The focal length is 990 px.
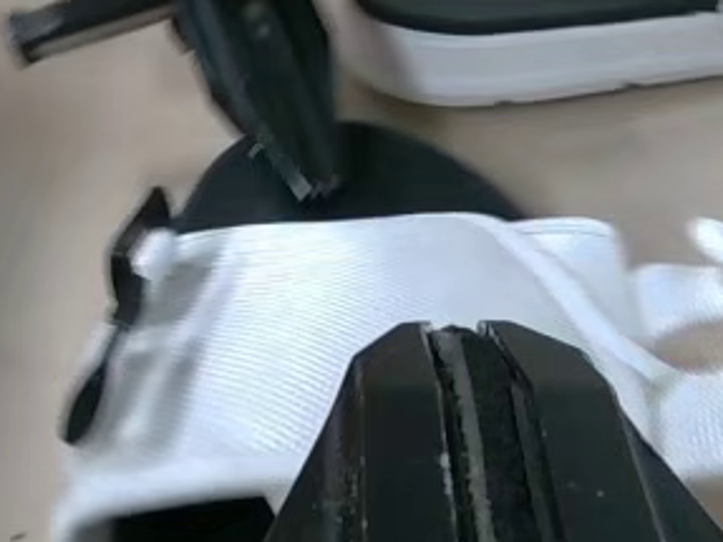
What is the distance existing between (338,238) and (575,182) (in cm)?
10.9

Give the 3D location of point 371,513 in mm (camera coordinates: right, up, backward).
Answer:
(1, -16, -64)

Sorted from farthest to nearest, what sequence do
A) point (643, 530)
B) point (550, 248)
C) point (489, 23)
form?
point (489, 23) > point (550, 248) > point (643, 530)

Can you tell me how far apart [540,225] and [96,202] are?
0.13 m

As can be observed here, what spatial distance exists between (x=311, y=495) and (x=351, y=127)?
0.18 metres

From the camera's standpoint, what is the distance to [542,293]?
0.17 m

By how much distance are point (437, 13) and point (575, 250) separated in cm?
11.9

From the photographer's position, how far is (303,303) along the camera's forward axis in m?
0.17

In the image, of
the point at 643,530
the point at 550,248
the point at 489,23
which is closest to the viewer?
the point at 643,530

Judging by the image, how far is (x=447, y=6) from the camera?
0.918 ft

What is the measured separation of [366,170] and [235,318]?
67mm

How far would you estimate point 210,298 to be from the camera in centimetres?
17.5

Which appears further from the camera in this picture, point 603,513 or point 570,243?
point 570,243

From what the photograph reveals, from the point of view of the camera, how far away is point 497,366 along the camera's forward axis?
0.254ft

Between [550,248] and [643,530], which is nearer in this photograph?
[643,530]

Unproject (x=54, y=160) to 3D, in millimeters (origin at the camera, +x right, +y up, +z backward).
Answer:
(-85, 31, -272)

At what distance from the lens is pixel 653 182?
266mm

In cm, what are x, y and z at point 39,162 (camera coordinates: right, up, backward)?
(-8.9, 3.0, -27.1)

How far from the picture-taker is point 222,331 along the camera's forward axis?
0.550 ft

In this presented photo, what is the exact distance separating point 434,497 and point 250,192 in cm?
15.7

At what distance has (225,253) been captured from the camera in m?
0.18

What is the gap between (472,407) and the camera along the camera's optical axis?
0.239 ft

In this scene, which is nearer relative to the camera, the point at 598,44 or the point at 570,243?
the point at 570,243
